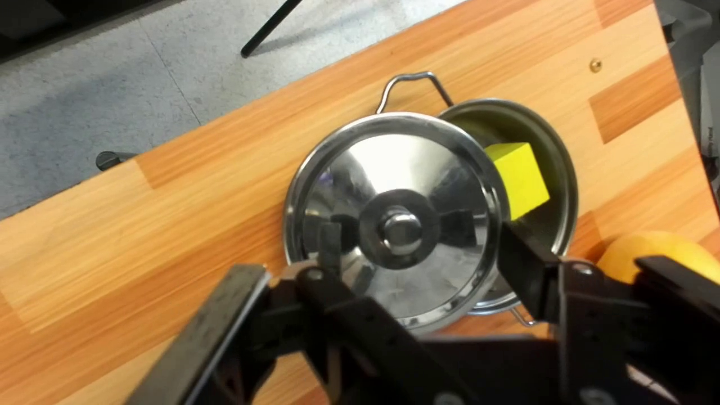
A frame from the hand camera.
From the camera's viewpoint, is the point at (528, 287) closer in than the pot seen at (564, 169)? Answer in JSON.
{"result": true}

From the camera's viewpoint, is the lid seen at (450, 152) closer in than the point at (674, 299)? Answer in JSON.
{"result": false}

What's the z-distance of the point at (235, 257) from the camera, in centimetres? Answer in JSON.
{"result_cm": 19.2}

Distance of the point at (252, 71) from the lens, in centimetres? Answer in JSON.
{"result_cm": 73.8}

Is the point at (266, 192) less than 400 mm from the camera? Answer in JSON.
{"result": true}

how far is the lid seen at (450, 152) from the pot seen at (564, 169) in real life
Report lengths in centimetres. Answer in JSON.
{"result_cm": 6.5}

